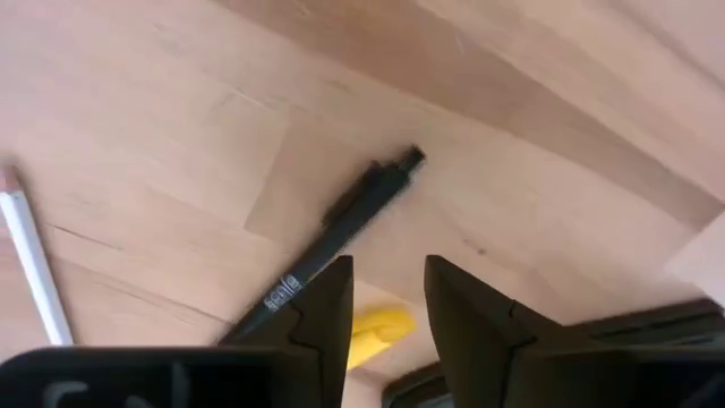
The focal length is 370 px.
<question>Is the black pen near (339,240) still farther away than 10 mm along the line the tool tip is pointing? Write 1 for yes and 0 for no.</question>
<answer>1</answer>
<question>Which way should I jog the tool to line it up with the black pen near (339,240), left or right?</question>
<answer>left</answer>
